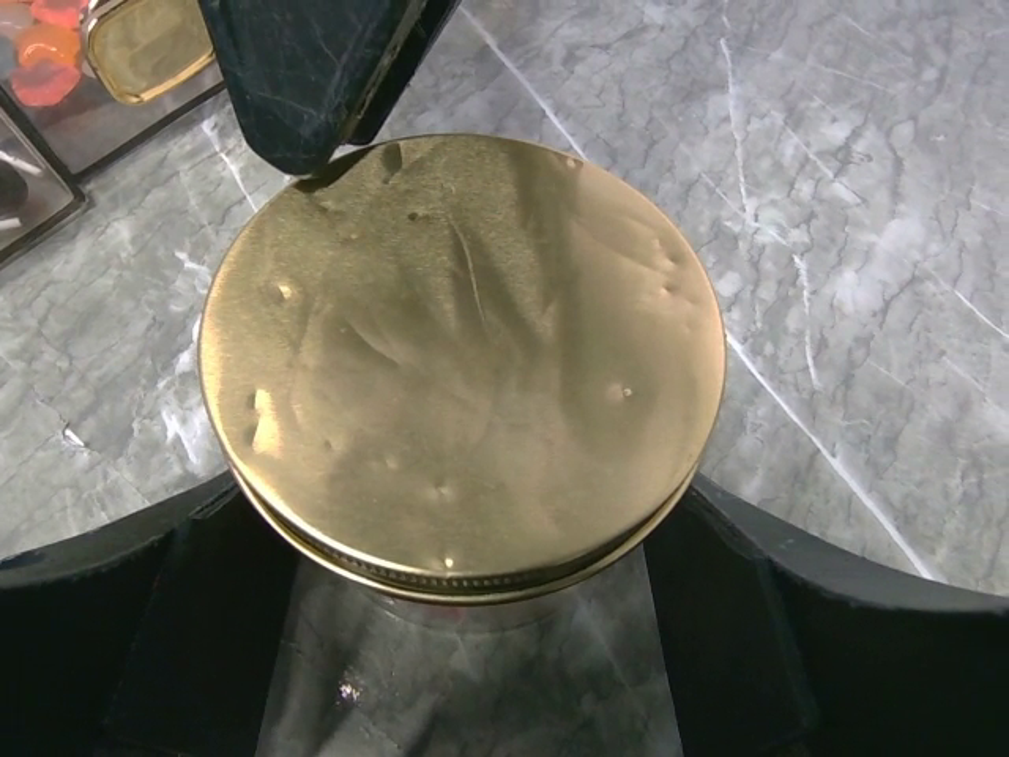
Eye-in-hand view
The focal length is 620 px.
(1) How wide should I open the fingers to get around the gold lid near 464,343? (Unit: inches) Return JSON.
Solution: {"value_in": 3.1}
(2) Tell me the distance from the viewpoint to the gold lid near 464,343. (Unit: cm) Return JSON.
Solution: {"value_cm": 9.3}
